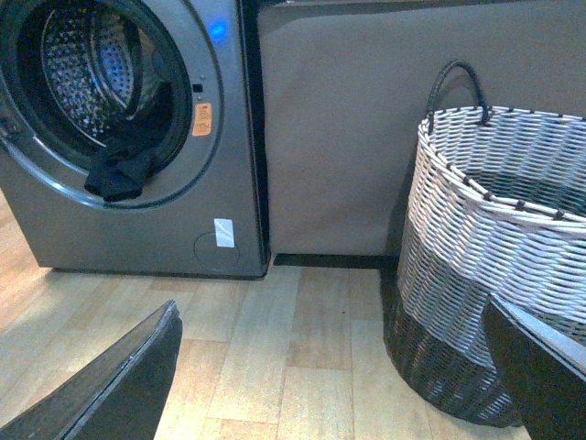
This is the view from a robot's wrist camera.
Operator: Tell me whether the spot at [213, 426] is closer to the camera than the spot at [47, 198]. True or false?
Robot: True
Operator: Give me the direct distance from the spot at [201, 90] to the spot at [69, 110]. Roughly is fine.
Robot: About 38 centimeters
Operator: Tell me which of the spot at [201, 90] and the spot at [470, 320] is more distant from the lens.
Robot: The spot at [201, 90]
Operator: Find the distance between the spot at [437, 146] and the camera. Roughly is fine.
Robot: About 66 centimeters
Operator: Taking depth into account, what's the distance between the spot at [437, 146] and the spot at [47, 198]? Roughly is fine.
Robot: About 88 centimeters
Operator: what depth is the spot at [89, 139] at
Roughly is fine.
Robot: About 87 centimeters
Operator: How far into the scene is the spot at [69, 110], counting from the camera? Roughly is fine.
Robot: About 85 centimeters
